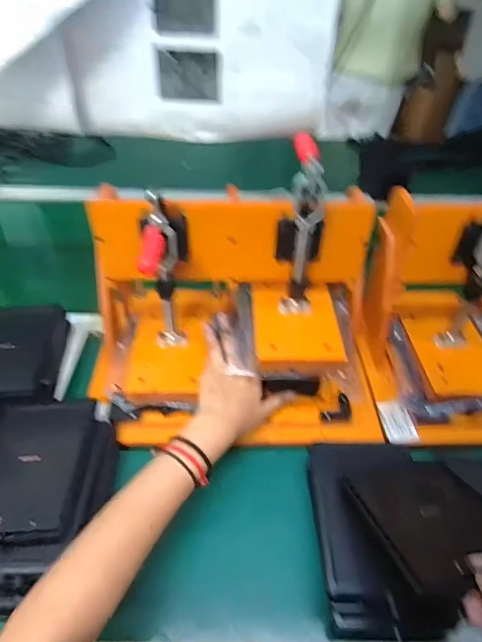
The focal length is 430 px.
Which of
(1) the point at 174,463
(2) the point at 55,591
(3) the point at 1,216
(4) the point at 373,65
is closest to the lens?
(2) the point at 55,591

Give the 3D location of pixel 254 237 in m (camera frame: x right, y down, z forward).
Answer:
(0.016, -0.101, 0.512)

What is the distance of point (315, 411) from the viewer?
1.795ft

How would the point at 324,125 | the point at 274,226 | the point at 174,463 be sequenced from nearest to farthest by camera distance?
the point at 174,463 < the point at 274,226 < the point at 324,125

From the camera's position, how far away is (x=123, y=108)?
1.621 ft

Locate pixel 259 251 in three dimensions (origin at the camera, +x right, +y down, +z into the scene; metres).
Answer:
(0.023, -0.086, 0.524)

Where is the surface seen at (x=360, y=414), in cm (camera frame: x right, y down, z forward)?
(15.2, 11.9, 54.6)

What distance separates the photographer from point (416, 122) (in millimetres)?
1945

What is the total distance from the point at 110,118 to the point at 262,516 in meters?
0.497

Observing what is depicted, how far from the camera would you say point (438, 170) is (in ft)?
3.766

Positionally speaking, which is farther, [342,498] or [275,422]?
[275,422]

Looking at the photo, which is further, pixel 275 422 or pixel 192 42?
pixel 275 422

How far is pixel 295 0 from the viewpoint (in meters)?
0.415

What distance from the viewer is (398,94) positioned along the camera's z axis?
1.962 m

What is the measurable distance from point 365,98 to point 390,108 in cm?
16.4

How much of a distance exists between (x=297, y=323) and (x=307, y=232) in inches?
4.80

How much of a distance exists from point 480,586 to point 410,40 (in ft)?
6.766

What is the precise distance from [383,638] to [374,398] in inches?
10.46

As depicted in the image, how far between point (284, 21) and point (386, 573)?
549mm

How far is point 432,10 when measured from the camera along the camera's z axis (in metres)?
1.646

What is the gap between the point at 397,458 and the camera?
479mm

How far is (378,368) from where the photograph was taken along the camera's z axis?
2.002ft

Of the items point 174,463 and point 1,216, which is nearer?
point 174,463
